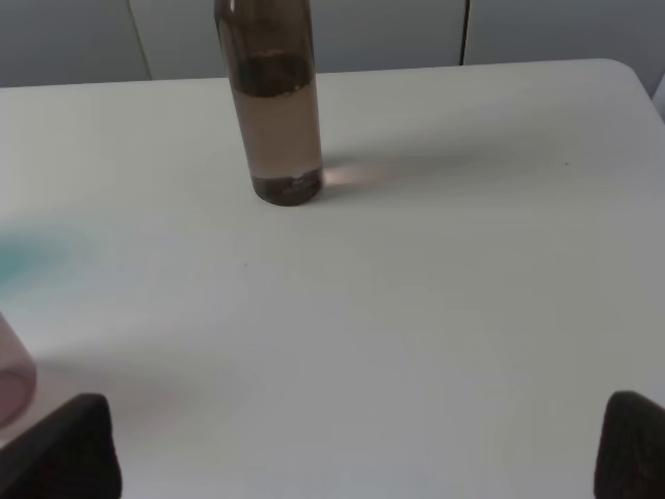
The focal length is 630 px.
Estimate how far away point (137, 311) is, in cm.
46.7
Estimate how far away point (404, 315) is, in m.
0.45
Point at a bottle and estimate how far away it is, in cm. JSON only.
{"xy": [272, 115], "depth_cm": 47.8}
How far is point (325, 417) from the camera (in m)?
0.40
